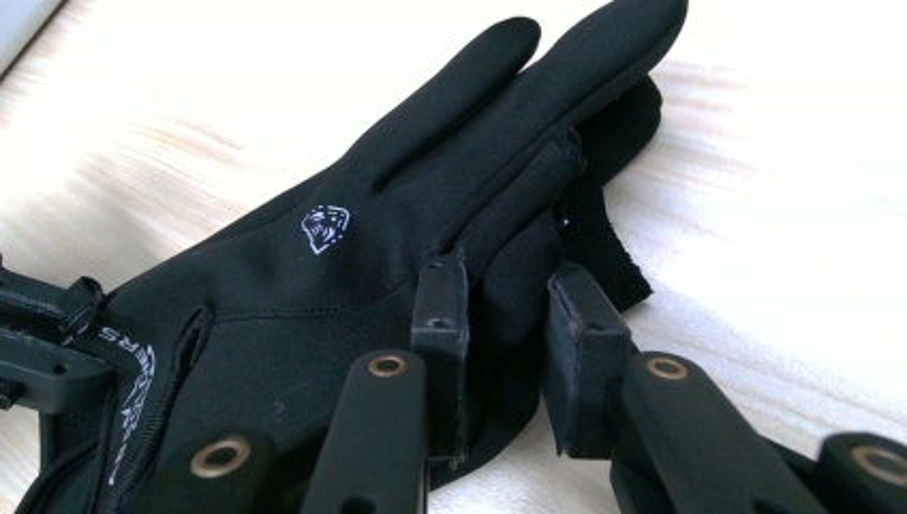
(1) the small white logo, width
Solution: Roughly 1.3 centimeters
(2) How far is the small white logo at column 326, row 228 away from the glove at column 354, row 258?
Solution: Roughly 1.3 centimeters
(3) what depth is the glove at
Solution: Roughly 11.4 centimeters
